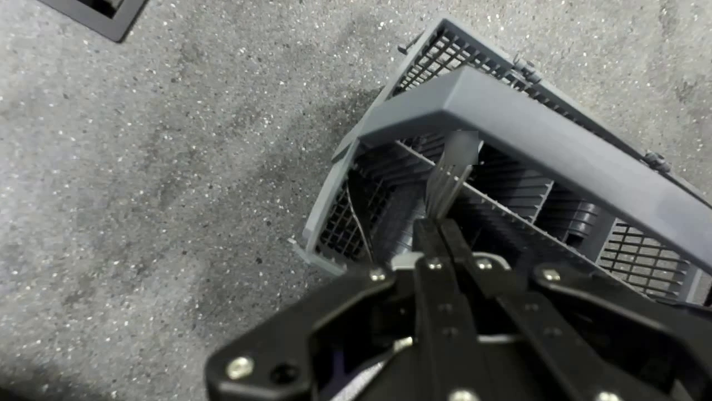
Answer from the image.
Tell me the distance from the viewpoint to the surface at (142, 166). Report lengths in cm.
30.1 centimetres
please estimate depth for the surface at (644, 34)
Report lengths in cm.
39.0 centimetres
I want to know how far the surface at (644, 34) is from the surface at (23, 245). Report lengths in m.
0.552 metres
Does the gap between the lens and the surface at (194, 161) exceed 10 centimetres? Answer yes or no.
yes
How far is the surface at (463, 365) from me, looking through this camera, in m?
0.077 metres
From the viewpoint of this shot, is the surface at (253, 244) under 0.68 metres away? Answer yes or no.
yes
